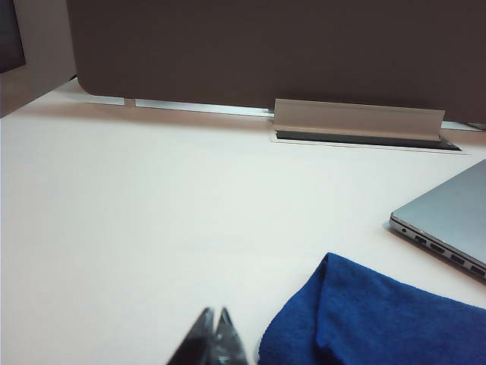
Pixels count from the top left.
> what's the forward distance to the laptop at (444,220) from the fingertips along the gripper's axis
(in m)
0.282 meters
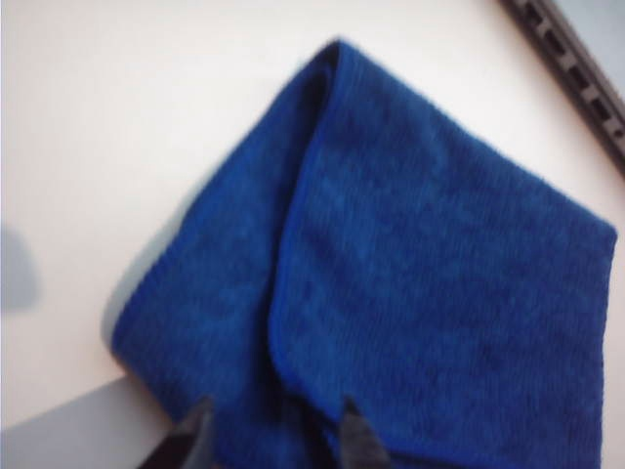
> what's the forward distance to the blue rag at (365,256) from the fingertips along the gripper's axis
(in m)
0.068 meters
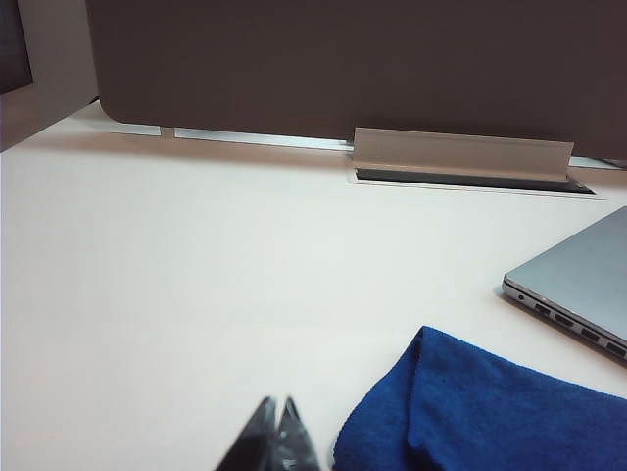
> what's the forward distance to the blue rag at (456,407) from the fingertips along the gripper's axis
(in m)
0.132 meters
